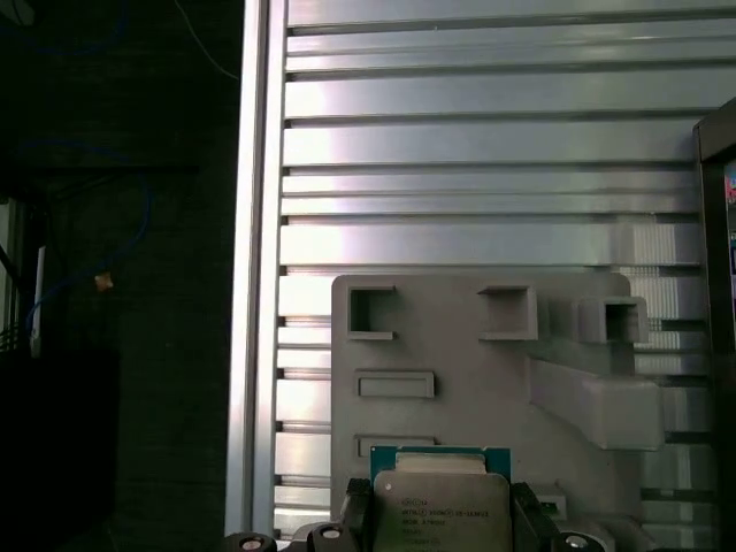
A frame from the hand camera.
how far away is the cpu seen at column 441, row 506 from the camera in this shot 6 in
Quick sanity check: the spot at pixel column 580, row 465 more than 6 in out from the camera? Yes
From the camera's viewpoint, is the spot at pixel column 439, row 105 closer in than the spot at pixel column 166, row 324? Yes
